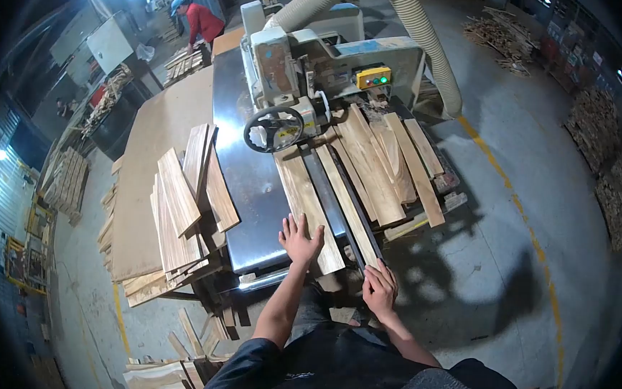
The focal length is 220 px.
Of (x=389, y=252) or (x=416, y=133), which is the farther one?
(x=389, y=252)

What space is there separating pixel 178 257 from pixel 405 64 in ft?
4.114

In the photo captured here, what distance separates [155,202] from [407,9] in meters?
1.385

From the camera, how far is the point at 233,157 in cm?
90.1

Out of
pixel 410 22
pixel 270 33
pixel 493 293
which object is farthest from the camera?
pixel 493 293

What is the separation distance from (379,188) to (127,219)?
48.83 inches

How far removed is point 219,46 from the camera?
1.594 metres

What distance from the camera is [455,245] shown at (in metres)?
1.360

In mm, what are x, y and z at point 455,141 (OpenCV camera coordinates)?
(1435, -518, 1802)

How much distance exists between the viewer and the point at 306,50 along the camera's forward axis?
0.674 meters

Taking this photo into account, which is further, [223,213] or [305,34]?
[223,213]

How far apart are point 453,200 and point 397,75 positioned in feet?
2.025

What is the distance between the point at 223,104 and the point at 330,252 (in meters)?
0.949

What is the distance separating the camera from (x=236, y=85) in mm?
1147

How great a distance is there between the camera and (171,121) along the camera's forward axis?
1.134m

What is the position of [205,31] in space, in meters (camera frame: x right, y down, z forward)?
(-1.346, -2.011, 1.960)

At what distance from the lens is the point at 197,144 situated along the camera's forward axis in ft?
3.008

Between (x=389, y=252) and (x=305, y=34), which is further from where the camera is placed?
(x=389, y=252)

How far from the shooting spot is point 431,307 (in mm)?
1249

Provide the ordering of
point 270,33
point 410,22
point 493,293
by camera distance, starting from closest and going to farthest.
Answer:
point 270,33 → point 410,22 → point 493,293

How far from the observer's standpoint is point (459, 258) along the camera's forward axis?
52.23 inches

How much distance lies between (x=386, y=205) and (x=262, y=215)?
1.386 ft

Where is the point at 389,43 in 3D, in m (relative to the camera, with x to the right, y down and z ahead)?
(0.318, -0.615, 0.702)
